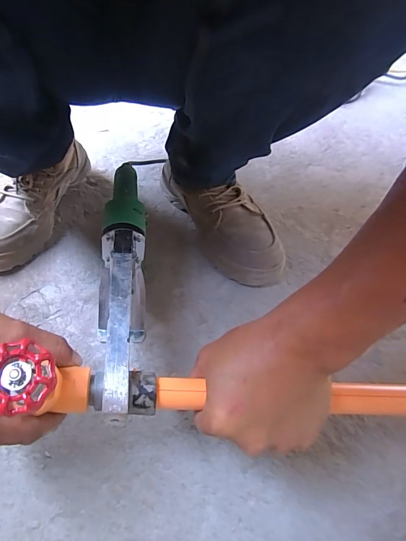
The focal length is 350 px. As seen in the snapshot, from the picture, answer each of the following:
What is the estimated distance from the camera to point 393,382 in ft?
1.473

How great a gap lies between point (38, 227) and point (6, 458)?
0.303 meters

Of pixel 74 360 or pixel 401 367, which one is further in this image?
pixel 401 367

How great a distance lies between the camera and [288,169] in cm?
72.0

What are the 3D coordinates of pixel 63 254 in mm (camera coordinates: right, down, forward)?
(-220, -26, 501)

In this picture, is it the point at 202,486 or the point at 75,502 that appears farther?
the point at 202,486

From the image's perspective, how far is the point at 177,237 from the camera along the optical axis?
55.0cm

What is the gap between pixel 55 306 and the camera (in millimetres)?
443

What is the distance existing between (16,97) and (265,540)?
18.25 inches

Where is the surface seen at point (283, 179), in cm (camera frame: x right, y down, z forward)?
(13.9, -17.6, 70.3)

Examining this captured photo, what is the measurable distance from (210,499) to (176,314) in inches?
8.18

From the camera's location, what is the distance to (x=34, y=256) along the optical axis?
0.488m

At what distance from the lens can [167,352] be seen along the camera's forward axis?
1.391 feet

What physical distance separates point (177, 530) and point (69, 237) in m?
0.406

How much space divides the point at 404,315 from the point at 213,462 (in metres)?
0.227

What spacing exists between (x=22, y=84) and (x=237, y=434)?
13.52 inches

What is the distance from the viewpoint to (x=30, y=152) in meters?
0.374

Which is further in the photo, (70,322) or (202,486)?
(70,322)

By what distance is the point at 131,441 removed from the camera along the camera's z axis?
355 millimetres

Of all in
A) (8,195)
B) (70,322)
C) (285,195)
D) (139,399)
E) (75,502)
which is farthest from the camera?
(285,195)

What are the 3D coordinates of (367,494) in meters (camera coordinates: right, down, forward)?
(0.148, 0.212, 0.370)

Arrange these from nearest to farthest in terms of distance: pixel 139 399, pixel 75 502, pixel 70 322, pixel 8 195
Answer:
pixel 139 399, pixel 75 502, pixel 70 322, pixel 8 195

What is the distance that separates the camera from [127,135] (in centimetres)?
74.0
